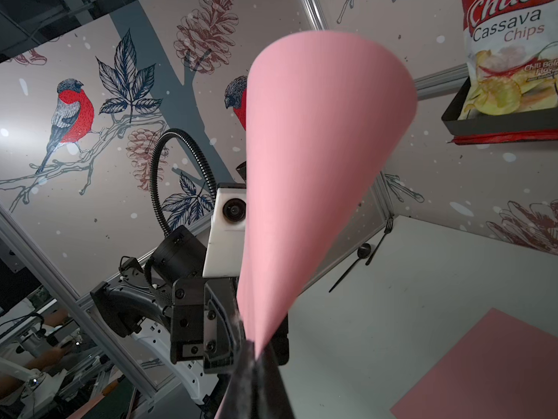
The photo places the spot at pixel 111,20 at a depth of 24.0 inches.
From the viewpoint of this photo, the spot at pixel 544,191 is 24.4 inches away.
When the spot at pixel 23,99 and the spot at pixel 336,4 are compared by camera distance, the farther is the spot at pixel 336,4.
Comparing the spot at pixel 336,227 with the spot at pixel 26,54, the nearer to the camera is the spot at pixel 336,227.
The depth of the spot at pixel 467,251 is 29.0 inches.
